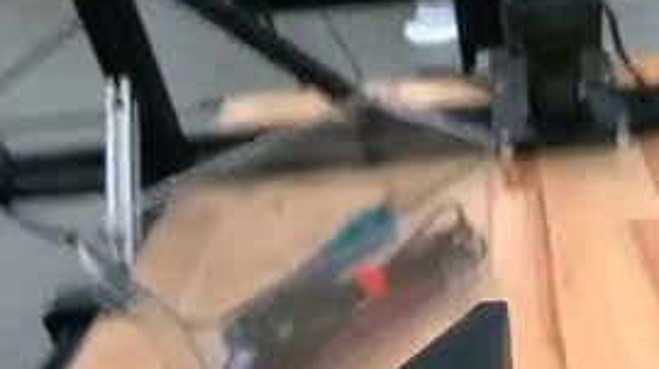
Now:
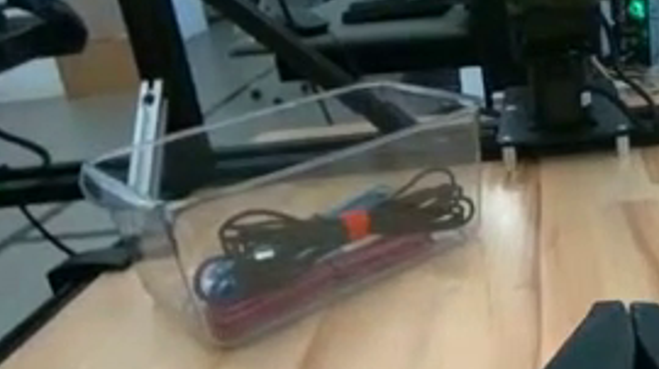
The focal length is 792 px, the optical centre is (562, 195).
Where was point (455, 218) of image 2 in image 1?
[468, 259]
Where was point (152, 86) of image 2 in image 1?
[119, 87]
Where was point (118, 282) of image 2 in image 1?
[117, 328]
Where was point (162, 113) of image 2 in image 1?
[134, 126]
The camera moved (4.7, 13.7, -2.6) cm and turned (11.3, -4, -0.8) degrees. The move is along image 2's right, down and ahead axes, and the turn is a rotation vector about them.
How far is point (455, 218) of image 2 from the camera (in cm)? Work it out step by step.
Match in image 1: (468, 259)
Lens distortion: small
Without the rotation = (468, 259) rotated by (-11.3, 4, 0.8) degrees = (519, 419)
Disparity in y = 419 - 218 = 201 px
Pixels from centre = 419 - 195 = 224 px
Depth = (focal length * move down - pixels from centre * move ahead) / disparity = (792 * 13.7 - 224 * (-2.6)) / 201 = (10850.4 - (-582.4)) / 201 = 11432.8 / 201 = 56.9 cm
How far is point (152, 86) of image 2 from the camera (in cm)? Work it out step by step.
Match in image 1: (119, 87)
Lens distortion: small
Without the rotation = (119, 87) rotated by (-11.3, 4, 0.8) degrees = (193, 239)
Disparity in y = 239 - 86 = 153 px
Pixels from centre = 239 - 195 = 44 px
Depth = (focal length * move down - pixels from centre * move ahead) / disparity = (792 * 13.7 - 44 * (-2.6)) / 153 = (10850.4 - (-114.4)) / 153 = 10964.8 / 153 = 71.7 cm
